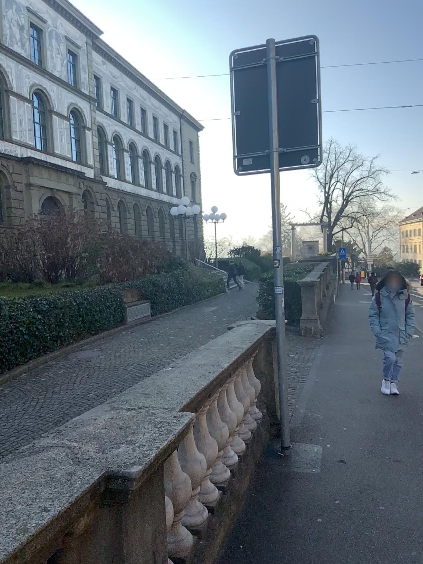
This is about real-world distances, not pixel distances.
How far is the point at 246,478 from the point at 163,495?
184cm

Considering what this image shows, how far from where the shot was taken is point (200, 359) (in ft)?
8.81

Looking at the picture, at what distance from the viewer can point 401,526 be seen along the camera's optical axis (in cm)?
285

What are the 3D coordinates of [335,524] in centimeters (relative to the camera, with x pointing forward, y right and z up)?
(288, 76, -153)

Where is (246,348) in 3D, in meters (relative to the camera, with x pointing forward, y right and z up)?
(3.16, 0.24, -0.49)

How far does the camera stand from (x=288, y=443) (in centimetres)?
409

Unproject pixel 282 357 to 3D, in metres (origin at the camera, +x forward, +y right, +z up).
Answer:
(3.98, 0.61, -0.69)

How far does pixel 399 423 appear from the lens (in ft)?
15.3

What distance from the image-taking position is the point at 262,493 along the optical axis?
3.26 metres

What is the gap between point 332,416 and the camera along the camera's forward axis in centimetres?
484

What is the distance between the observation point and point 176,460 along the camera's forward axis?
2232 mm

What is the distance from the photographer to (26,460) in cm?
127

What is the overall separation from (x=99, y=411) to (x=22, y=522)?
0.68 m

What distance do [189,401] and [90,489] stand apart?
814 millimetres

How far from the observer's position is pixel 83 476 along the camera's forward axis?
1.19m

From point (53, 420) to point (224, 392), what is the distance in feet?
5.24
